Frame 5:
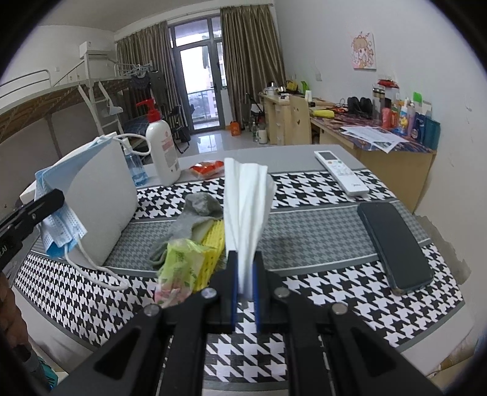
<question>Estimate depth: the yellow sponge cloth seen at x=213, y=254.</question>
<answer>Somewhere near 207 mm.</answer>
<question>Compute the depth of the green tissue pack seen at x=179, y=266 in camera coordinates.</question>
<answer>Somewhere near 162 mm.</answer>
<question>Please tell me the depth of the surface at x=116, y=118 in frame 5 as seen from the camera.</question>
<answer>1682 mm.</answer>
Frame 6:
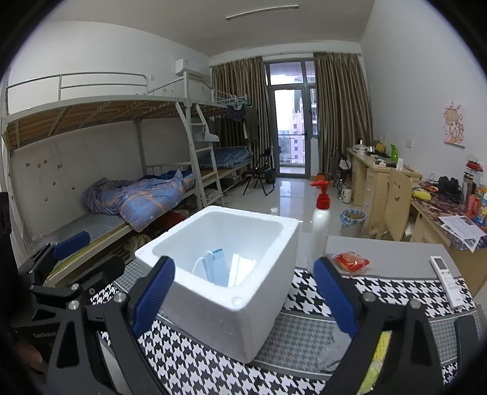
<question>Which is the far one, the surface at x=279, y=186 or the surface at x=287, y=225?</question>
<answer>That's the surface at x=279, y=186.</answer>
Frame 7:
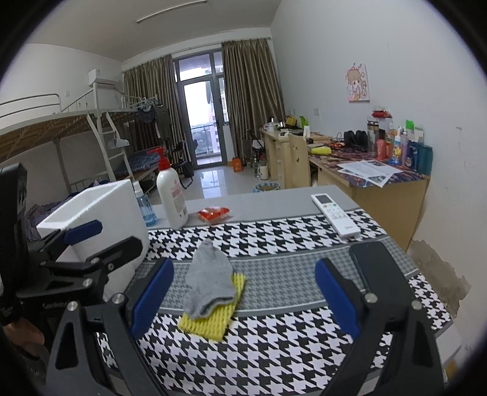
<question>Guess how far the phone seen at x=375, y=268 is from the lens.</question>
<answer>I'd estimate 230 mm.</answer>
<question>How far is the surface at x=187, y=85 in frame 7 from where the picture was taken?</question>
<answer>About 3254 mm from the camera.</answer>
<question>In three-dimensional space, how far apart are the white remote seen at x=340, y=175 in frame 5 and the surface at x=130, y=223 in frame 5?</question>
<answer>I'd say 413 mm.</answer>
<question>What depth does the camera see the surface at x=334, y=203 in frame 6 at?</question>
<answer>2519 mm or so.</answer>
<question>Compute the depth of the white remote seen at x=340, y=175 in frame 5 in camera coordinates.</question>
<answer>It's about 328 mm away.</answer>
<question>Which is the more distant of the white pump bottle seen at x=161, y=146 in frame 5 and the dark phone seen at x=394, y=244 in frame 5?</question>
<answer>It's the white pump bottle.</answer>
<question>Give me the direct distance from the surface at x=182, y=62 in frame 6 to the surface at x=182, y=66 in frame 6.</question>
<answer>Around 108 mm, point to point.</answer>
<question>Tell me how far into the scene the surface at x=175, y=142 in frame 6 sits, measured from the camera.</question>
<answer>About 2983 mm from the camera.</answer>
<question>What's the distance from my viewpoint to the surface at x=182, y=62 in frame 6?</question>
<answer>Looks like 2477 mm.</answer>
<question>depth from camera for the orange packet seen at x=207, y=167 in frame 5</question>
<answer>Estimated at 397 mm.</answer>
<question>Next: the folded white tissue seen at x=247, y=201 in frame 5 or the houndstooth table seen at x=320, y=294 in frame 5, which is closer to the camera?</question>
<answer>The closer one is the folded white tissue.</answer>
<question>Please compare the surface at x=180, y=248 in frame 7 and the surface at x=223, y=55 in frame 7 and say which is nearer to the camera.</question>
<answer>the surface at x=180, y=248 in frame 7</answer>
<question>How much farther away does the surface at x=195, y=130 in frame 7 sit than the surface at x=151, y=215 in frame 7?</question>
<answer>It's 3230 mm farther away.</answer>
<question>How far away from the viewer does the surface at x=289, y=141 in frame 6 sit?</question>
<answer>It's about 3719 mm away.</answer>
